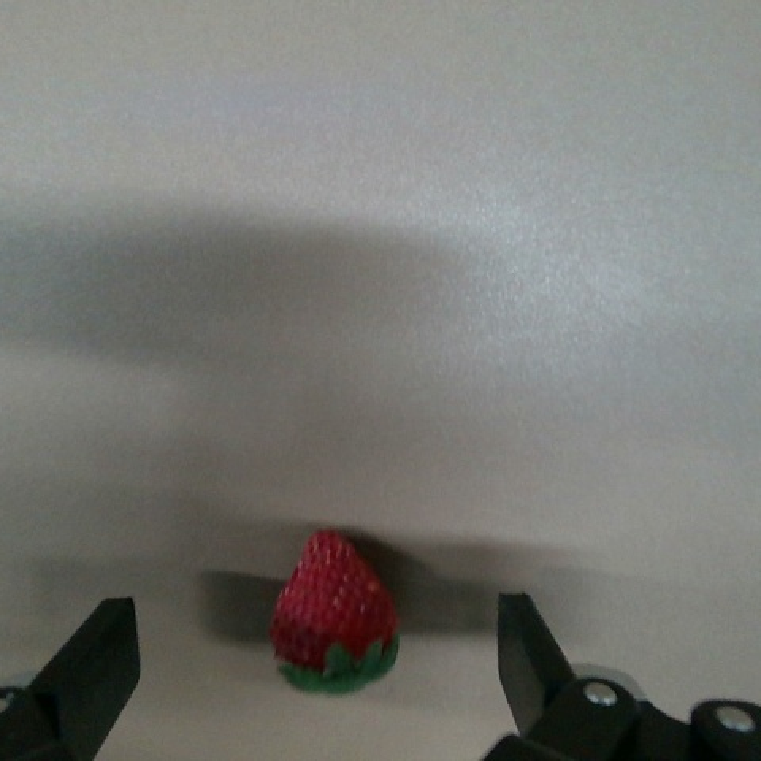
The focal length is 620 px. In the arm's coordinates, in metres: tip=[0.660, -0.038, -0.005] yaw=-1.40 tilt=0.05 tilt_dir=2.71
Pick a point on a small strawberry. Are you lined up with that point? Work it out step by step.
Small strawberry: pixel (335, 619)
Spot straight below the gripper: (318, 606)
Error right in the picture ≈ 0.005 m
Error up in the picture ≈ 0.007 m (as if seen from straight overhead; perspective puts the point's pixel below the landing spot)
Picture right, in the arm's axes = (cos(yaw), sin(yaw)) = (cos(-1.40), sin(-1.40)) = (0.170, -0.985)
Picture up, in the arm's axes = (-sin(yaw), cos(yaw)) = (0.985, 0.170)
Move = error right × picture right + error up × picture up = 0.005 × (0.170, -0.985) + 0.007 × (0.985, 0.170) = (0.008, -0.004) m
Goal = tip + move = (0.660, -0.038) + (0.008, -0.004) = (0.668, -0.042) m
Distance to move = √(0.008² + (-0.004)²) = 0.009 m
Lined up (within 0.02 m)? 0.009 < 0.02, so yes
